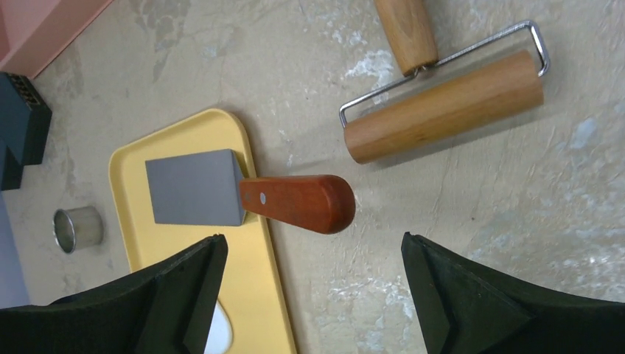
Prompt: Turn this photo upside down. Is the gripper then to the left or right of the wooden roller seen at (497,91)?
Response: right

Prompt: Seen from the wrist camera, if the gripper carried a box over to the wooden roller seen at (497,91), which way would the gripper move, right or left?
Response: right

